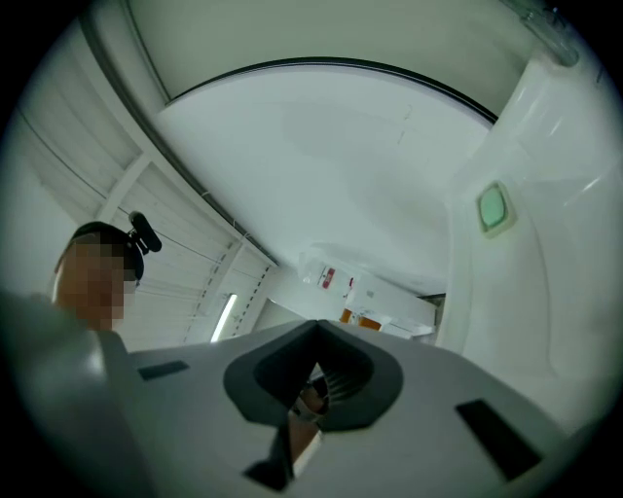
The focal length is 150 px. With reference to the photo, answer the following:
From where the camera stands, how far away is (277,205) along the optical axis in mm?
1014

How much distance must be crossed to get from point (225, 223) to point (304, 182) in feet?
5.79

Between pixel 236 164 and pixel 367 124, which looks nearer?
pixel 367 124

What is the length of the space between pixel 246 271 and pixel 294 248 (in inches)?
76.68

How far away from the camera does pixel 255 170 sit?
737 mm

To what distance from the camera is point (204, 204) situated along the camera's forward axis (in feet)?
4.80

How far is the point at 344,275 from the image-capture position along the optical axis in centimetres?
135.2

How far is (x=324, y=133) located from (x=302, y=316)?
3.91 meters

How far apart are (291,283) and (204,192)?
9.845 feet

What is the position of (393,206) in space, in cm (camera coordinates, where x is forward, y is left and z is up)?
(53.8, -31.1, 16.5)

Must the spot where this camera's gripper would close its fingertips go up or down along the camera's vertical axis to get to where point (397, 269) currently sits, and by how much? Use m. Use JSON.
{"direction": "down", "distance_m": 0.118}

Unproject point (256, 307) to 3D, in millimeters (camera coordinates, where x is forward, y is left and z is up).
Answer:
(3864, 1703, -1720)

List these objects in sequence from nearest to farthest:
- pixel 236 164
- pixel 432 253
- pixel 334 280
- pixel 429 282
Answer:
pixel 432 253 < pixel 236 164 < pixel 429 282 < pixel 334 280

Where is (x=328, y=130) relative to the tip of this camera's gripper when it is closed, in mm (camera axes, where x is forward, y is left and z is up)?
(274, -45, 413)

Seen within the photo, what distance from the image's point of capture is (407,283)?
120.3cm

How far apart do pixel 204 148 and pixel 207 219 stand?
54.07 inches

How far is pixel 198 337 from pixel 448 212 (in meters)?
3.75

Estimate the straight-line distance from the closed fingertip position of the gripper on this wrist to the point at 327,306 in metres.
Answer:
3.73

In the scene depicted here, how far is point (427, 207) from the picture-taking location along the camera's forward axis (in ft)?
1.47

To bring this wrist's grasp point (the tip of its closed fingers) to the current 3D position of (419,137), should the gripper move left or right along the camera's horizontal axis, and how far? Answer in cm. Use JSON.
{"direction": "right", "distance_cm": 26.8}

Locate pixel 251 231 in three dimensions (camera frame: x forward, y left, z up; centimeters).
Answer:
(230.9, 106.6, 26.4)

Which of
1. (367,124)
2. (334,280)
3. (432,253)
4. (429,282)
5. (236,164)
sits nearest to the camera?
(367,124)

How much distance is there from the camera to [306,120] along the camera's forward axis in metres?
0.37

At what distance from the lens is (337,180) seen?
0.56 metres

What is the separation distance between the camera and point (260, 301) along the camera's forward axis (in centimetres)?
389.3

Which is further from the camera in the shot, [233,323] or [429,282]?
[233,323]

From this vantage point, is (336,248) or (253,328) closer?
(336,248)
